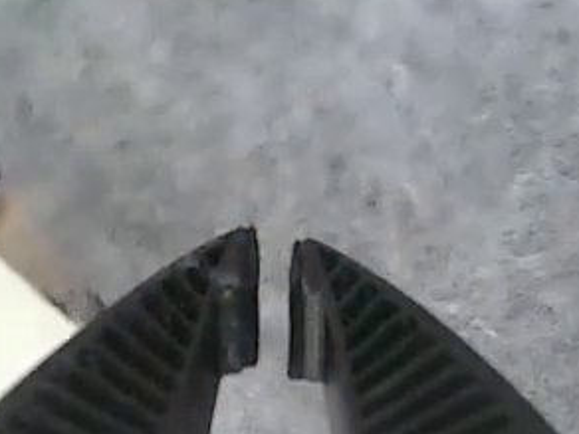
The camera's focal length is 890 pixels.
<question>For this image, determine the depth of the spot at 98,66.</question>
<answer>20.7 cm</answer>
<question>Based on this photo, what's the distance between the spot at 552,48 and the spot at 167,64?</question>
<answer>8.6 cm</answer>
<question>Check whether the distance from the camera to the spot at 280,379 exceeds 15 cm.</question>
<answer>yes</answer>
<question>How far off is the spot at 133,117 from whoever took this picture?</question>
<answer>21.3 cm</answer>
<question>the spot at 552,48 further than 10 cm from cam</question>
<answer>yes</answer>
